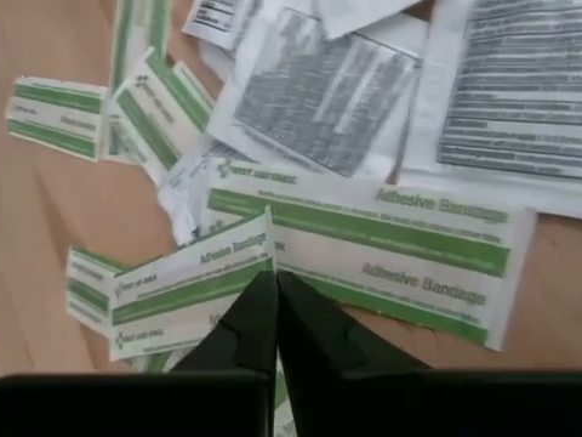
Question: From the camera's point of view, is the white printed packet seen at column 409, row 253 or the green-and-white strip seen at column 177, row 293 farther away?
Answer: the green-and-white strip

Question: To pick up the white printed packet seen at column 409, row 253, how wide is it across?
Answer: 34 millimeters

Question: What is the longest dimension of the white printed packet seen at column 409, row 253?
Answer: 89 millimeters

